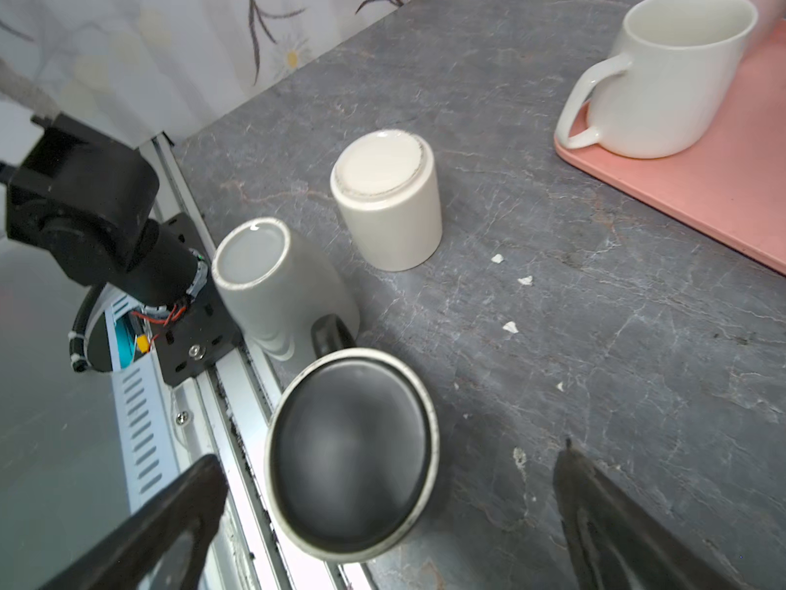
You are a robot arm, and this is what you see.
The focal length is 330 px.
Prompt: If you guide a person facing the camera toward the white mug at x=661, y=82 by clock directions, with 12 straight ahead, is it closer to 3 o'clock or 9 o'clock?
Response: 9 o'clock

Prompt: In a 1x2 grid whose cells are indexed by increasing x, which cell contains the white mug, column 0 or column 1?
Response: column 1

